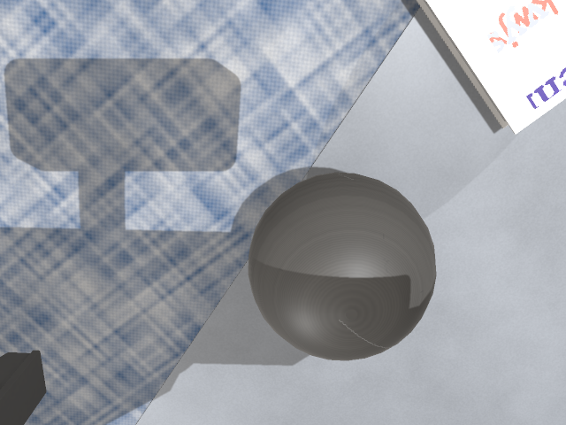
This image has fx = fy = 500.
z offset pixel <77, 172> from the ball @ <341, 266>	4.9 centimetres
z offset pixel <558, 407> from pixel <325, 167>	3.5 centimetres
z offset pixel <290, 394> from pixel <497, 197>	3.0 centimetres
dist pixel <355, 132> to the ball @ <341, 266>	6.0 centimetres
